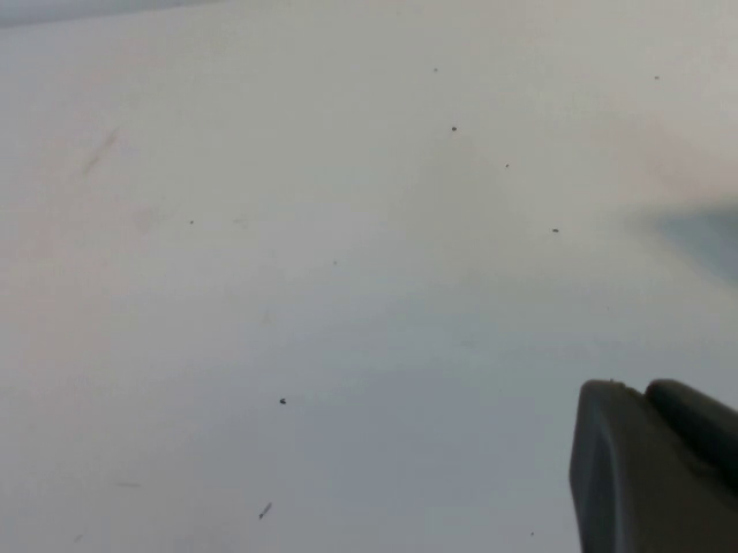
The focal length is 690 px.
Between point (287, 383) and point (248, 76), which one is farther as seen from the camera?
point (248, 76)

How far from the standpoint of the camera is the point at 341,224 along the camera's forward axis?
0.351 m

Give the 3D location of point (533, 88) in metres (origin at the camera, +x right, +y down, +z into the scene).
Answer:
(0.099, -0.117, 0.413)

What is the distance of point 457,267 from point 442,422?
0.270 feet

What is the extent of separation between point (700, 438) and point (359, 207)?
0.278m

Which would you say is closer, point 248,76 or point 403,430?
point 403,430

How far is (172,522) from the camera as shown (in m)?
0.250

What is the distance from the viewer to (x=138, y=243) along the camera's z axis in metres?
0.361

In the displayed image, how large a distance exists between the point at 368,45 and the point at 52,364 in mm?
294

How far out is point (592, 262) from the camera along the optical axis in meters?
0.306

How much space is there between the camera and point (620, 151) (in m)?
0.359

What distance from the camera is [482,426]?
0.845 ft

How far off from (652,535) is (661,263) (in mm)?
257

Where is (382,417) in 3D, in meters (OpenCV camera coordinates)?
(0.007, 0.051, 0.267)

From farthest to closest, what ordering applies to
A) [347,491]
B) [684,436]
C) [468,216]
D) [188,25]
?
[188,25] > [468,216] > [347,491] > [684,436]

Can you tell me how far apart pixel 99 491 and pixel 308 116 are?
0.249 m

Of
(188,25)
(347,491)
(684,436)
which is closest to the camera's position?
(684,436)

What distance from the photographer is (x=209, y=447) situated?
0.270 meters

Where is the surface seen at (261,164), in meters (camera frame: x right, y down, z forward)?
(-0.059, -0.069, 0.395)

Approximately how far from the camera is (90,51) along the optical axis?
52.3 cm

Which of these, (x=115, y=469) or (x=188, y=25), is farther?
(x=188, y=25)

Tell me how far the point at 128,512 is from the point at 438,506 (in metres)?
0.113

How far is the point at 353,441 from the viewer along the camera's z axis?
0.858 feet
